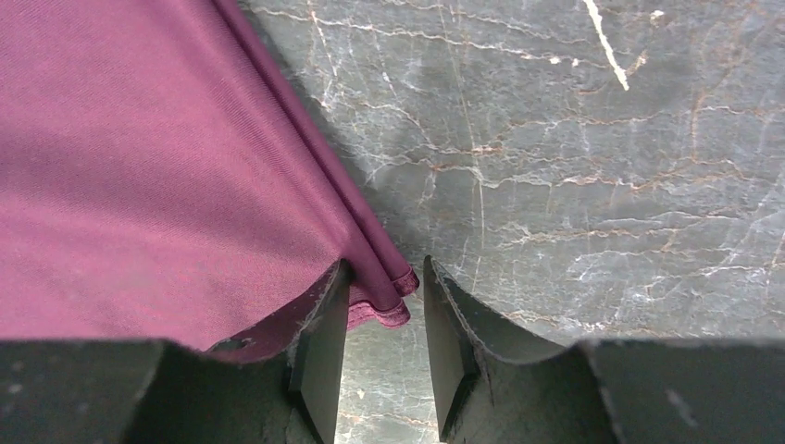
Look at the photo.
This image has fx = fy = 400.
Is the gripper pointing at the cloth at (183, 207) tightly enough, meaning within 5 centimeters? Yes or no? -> no
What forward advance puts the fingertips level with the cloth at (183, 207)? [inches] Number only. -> 0.5
